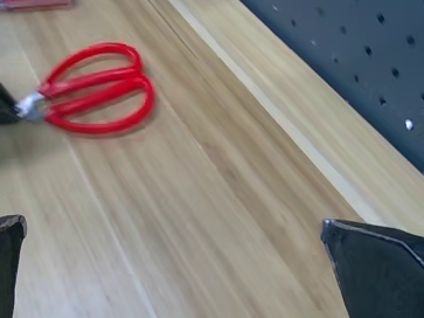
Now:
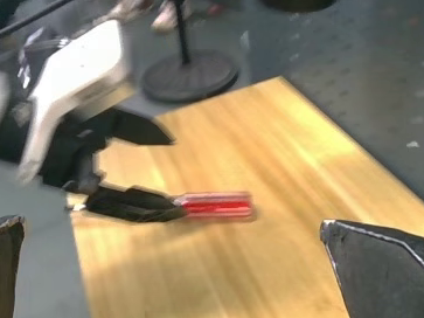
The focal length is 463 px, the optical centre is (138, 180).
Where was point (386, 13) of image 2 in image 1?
out of view
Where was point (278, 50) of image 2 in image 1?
out of view
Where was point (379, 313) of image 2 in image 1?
on the gripper
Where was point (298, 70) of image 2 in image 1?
out of view
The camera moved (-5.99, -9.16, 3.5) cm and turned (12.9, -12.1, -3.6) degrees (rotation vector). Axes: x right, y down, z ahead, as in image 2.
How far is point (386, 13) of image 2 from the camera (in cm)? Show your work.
Match in image 1: out of view, so can't triangulate
Depth by eye ≈ 36.3 cm
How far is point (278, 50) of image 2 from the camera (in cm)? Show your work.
Match in image 1: out of view, so can't triangulate
Depth by eye ≈ 56.9 cm
